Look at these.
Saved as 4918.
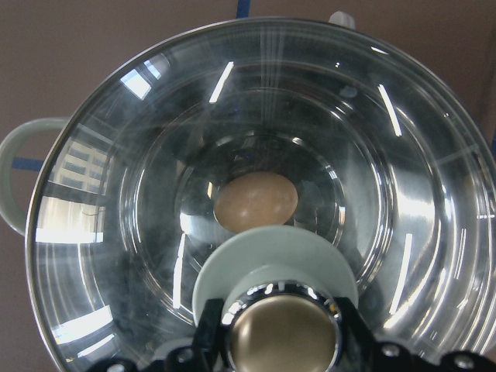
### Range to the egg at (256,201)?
around 24.4 centimeters

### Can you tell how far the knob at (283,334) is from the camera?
around 12.3 centimeters

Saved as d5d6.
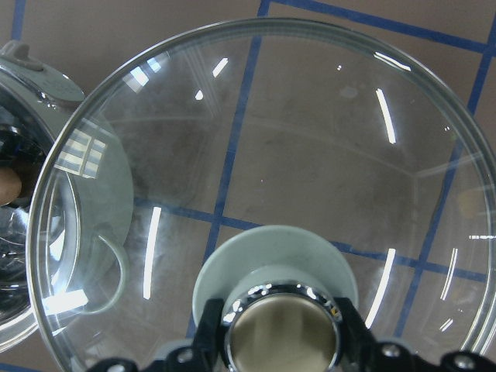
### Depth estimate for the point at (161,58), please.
around 17.0 centimeters

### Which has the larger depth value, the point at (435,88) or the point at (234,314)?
the point at (435,88)

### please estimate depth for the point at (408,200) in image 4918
around 23.6 centimeters

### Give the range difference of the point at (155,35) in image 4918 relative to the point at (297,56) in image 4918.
around 10.5 centimeters

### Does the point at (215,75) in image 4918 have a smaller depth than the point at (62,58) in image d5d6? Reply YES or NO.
YES

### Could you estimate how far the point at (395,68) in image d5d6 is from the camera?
around 17.6 centimeters

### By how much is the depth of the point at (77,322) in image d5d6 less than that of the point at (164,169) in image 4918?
5.2 centimeters

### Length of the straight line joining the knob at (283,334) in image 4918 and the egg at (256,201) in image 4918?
around 12.7 centimeters

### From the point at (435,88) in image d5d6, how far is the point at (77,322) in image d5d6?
around 21.9 centimeters

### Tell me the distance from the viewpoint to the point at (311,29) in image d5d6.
around 16.8 centimeters

